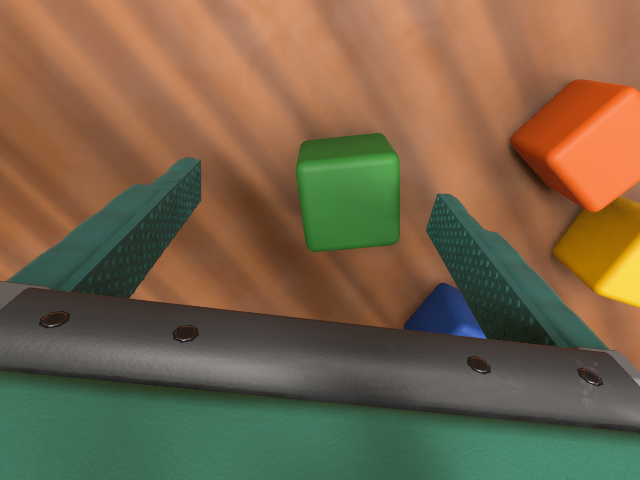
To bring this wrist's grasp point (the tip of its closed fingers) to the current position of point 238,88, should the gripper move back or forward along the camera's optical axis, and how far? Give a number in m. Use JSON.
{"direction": "forward", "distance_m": 0.037}

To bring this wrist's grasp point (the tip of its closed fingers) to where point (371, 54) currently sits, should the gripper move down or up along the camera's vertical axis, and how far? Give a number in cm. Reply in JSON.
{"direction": "up", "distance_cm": 9.3}

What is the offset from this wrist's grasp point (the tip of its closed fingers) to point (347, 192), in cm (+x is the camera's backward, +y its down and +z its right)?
(-0.8, -0.3, 1.7)

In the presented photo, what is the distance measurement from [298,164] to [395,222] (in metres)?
0.068

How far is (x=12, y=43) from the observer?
23.2 cm

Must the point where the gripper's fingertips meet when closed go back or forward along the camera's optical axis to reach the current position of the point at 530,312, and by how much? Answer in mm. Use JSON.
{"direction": "back", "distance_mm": 91}

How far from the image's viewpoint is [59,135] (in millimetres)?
259

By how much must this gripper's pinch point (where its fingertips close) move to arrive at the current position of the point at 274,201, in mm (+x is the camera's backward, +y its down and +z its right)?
(-75, -5, -34)

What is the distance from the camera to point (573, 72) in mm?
239

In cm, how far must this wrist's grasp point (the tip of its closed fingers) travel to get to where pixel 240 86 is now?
9.9

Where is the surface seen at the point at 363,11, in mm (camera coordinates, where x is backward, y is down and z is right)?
(-223, -138, 26)

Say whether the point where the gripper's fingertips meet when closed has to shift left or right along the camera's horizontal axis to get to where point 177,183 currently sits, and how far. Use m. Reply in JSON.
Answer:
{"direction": "left", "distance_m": 0.062}

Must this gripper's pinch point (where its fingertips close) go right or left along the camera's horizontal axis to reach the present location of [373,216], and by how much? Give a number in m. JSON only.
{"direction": "right", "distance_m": 0.033}

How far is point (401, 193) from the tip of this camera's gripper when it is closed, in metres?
0.095

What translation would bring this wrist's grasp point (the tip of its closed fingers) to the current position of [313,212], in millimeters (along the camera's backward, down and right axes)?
(-14, 8, -3)

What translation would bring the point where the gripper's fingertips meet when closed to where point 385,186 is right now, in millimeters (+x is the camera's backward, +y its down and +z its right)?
(-6, -6, 38)

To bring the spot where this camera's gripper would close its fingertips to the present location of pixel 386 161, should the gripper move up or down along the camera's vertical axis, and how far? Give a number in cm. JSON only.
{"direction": "up", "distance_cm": 1.9}

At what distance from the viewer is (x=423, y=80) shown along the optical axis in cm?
24.1

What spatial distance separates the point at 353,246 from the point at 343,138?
0.241 feet

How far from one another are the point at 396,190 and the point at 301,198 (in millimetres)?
55
